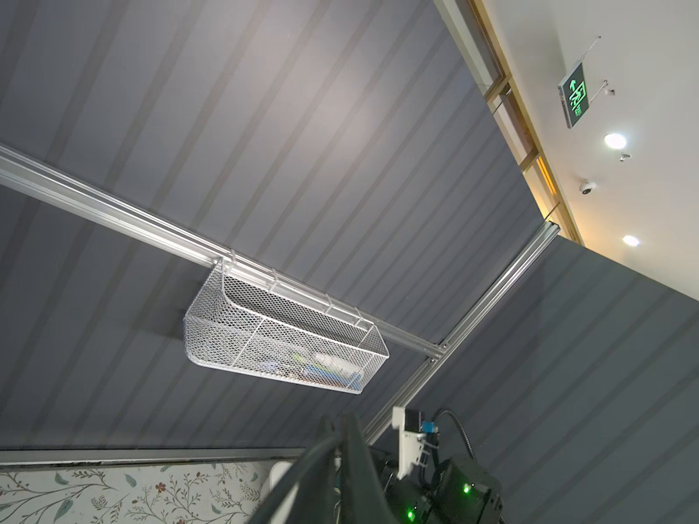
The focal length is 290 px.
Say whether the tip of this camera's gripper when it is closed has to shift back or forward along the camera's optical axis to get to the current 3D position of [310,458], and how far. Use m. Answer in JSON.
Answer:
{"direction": "back", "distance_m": 0.021}

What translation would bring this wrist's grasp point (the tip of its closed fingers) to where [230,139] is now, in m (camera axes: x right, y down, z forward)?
(-0.163, -0.212, 0.313)

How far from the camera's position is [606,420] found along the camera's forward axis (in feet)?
2.24

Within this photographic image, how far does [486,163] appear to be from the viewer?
25.60 inches

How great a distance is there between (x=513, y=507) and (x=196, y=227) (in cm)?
92.2

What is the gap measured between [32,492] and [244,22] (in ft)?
2.41

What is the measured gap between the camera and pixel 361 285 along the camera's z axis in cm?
67.0

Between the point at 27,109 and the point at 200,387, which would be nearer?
the point at 27,109

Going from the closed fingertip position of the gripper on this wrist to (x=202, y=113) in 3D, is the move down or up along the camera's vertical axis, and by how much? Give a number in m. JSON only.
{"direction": "up", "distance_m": 0.233}

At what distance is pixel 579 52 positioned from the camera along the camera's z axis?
5.872 feet

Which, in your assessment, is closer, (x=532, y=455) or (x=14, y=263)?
(x=14, y=263)

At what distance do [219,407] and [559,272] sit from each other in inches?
37.15

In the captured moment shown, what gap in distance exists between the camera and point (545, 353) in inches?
31.47

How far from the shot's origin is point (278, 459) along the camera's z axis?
0.81 meters

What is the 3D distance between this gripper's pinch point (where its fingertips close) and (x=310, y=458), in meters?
0.02

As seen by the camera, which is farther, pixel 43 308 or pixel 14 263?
pixel 43 308

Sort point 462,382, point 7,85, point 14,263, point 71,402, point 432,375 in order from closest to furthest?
point 7,85, point 14,263, point 71,402, point 462,382, point 432,375

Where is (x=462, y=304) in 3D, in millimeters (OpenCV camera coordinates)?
(342, 122, 914)

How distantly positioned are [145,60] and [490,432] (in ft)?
3.35

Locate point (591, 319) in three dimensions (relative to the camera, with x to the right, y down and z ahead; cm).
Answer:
(60.0, 13.4, 76.1)

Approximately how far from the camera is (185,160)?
0.40 metres

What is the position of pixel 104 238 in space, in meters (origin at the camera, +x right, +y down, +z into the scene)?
(-0.343, -0.030, 0.395)

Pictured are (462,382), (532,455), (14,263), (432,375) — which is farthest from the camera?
(432,375)

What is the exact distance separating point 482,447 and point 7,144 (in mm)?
1077

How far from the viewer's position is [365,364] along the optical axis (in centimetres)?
63.9

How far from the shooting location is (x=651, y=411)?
2.110 ft

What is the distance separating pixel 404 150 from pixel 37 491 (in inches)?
32.07
